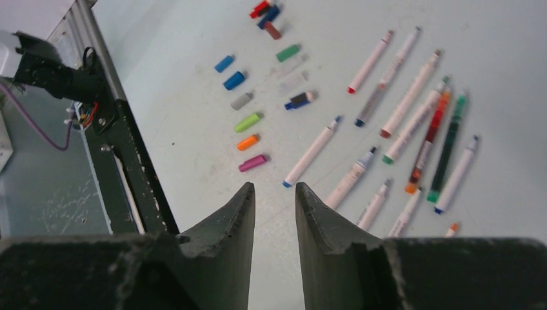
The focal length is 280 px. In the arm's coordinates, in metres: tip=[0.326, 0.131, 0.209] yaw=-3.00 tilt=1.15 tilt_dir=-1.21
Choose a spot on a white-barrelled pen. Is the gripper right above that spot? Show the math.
White-barrelled pen: at (403, 219)
Where the gripper would land: (352, 202)
Gap right in the image ≈ 0.054 m
Gap up in the image ≈ -0.020 m
Image right, in the arm's axes = (cos(yaw), sin(yaw)) = (cos(-3.00), sin(-3.00)) = (-0.990, -0.141)
Image up, in the arm's axes = (-sin(yaw), cos(yaw)) = (0.141, -0.990)
Move = gap right × image right + gap up × image up = 0.054 × (-0.990, -0.141) + (-0.020) × (0.141, -0.990) = (-0.056, 0.012) m
Target = tip + move = (0.326, 0.131) + (-0.056, 0.012) = (0.270, 0.143) m
Distance to move = √((-0.056)² + 0.012²) = 0.057 m
Lined up (within 0.02 m)? 0.057 ≥ 0.02, so no
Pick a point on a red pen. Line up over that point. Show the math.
Red pen: at (426, 148)
Where the gripper would land: (352, 202)
Gap right in the image ≈ 0.083 m
Gap up in the image ≈ 0.054 m
Image right, in the arm's axes = (cos(yaw), sin(yaw)) = (cos(-3.00), sin(-3.00)) = (-0.990, -0.141)
Image up, in the arm's axes = (-sin(yaw), cos(yaw)) = (0.141, -0.990)
Move = gap right × image right + gap up × image up = 0.083 × (-0.990, -0.141) + 0.054 × (0.141, -0.990) = (-0.075, -0.065) m
Target = tip + move = (0.326, 0.131) + (-0.075, -0.065) = (0.251, 0.066) m
Distance to move = √((-0.075)² + (-0.065)²) = 0.099 m
Lined up before moving (within 0.02 m)? 0.099 ≥ 0.02, so no
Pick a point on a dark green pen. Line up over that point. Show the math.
Dark green pen: at (457, 116)
Where the gripper would land: (352, 202)
Gap right in the image ≈ 0.115 m
Gap up in the image ≈ 0.084 m
Image right, in the arm's axes = (cos(yaw), sin(yaw)) = (cos(-3.00), sin(-3.00)) = (-0.990, -0.141)
Image up, in the arm's axes = (-sin(yaw), cos(yaw)) = (0.141, -0.990)
Move = gap right × image right + gap up × image up = 0.115 × (-0.990, -0.141) + 0.084 × (0.141, -0.990) = (-0.102, -0.099) m
Target = tip + move = (0.326, 0.131) + (-0.102, -0.099) = (0.224, 0.032) m
Distance to move = √((-0.102)² + (-0.099)²) = 0.142 m
Lined up before moving (within 0.02 m)? 0.142 ≥ 0.02, so no
